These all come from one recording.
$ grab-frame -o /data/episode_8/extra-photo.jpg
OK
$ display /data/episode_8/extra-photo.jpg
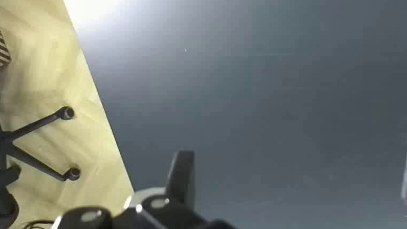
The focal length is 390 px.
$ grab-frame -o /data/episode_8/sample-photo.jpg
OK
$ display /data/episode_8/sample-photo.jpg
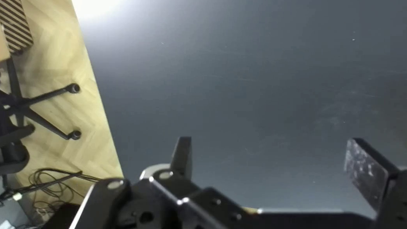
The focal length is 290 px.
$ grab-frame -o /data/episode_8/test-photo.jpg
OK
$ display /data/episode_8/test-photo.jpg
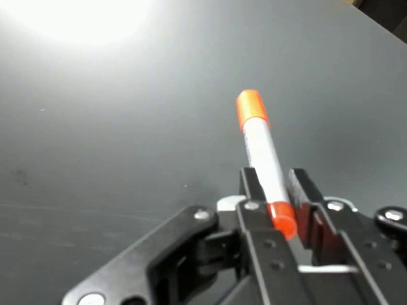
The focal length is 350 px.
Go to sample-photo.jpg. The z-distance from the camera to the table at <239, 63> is 598 mm.
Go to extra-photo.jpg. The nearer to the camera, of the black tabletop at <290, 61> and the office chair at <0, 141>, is the black tabletop.
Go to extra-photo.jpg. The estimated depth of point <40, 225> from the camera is 2435 mm.
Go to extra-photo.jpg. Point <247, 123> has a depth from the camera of 691 mm.
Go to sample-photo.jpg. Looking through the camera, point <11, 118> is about 1900 mm away.
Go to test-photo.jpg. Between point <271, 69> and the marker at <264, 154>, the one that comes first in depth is the marker at <264, 154>.
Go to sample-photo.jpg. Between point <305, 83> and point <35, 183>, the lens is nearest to point <305, 83>.
